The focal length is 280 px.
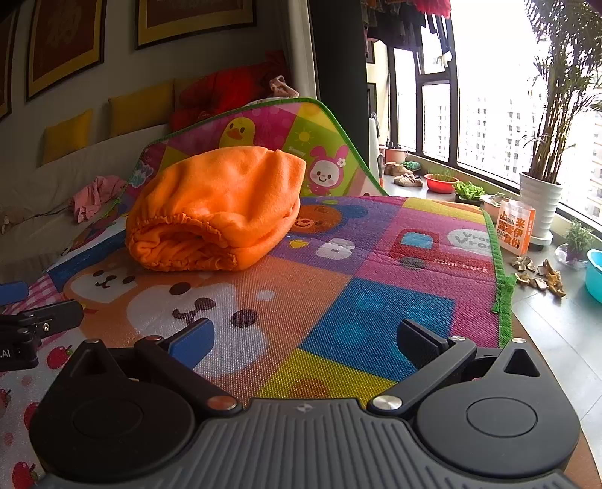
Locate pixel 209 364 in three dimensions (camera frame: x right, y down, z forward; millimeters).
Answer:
(-65, 75, 173)

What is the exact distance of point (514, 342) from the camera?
7.5 cm

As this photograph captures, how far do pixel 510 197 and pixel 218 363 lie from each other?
234.4 centimetres

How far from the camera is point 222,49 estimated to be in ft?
3.797

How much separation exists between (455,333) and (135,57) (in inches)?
71.13

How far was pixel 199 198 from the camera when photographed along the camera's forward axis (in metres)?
0.263

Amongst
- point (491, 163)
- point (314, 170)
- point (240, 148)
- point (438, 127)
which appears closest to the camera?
point (240, 148)

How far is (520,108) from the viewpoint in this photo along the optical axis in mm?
1531

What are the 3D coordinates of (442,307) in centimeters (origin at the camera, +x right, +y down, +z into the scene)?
(11.2, 4.3, 20.7)

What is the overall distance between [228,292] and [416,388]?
20.9cm

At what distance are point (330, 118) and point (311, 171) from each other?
0.461ft

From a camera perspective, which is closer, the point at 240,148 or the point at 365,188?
the point at 240,148

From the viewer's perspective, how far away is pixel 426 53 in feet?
7.732

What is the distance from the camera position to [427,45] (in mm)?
2181

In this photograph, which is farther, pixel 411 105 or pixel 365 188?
pixel 411 105

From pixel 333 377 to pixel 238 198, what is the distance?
20.9 cm

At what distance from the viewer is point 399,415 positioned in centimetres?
5.4

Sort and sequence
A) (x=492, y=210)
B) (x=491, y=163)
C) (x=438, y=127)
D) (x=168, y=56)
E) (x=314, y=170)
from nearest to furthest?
(x=314, y=170)
(x=168, y=56)
(x=492, y=210)
(x=491, y=163)
(x=438, y=127)

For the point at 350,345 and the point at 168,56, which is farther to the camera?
the point at 168,56

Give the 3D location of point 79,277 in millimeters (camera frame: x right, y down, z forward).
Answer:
(-296, 30, 280)

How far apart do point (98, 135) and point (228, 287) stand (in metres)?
1.608

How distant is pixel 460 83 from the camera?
2.095m

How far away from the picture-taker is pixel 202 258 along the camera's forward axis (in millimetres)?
277
